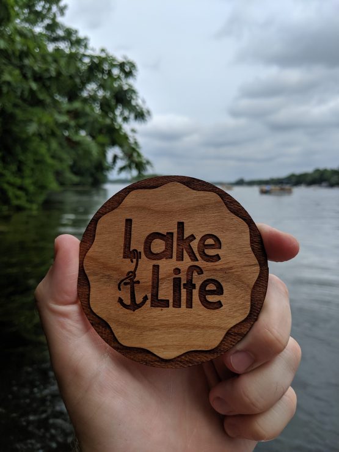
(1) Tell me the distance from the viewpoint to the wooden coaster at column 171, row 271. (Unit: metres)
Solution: ~0.301 m
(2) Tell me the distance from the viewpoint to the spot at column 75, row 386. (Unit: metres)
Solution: ~0.307 m
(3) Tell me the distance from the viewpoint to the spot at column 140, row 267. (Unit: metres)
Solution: ~0.302 m
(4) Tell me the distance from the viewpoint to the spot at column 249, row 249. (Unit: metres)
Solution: ~0.301 m
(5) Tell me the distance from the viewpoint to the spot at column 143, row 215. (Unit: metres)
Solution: ~0.306 m
